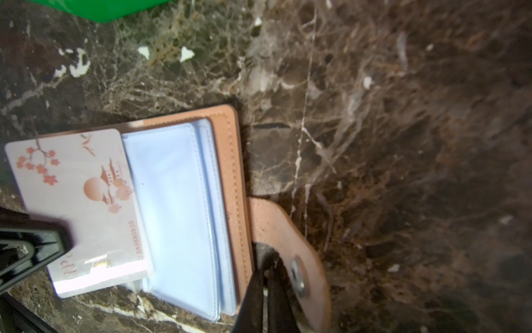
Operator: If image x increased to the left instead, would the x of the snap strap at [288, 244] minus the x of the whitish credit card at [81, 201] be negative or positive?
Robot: Negative
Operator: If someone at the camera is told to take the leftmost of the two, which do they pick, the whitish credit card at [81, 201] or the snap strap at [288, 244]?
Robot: The whitish credit card
